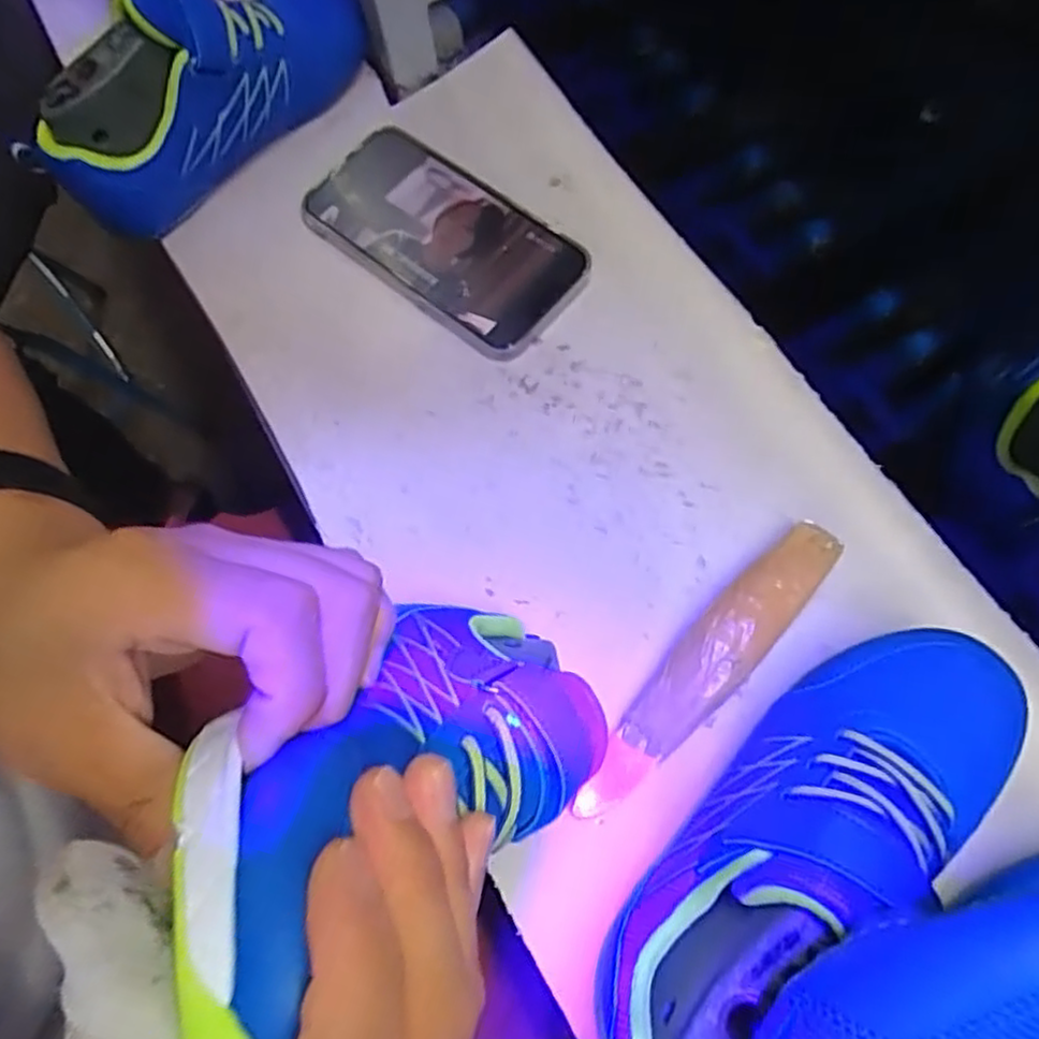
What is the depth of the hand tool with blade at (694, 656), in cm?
32.7
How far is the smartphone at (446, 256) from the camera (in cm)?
42.2
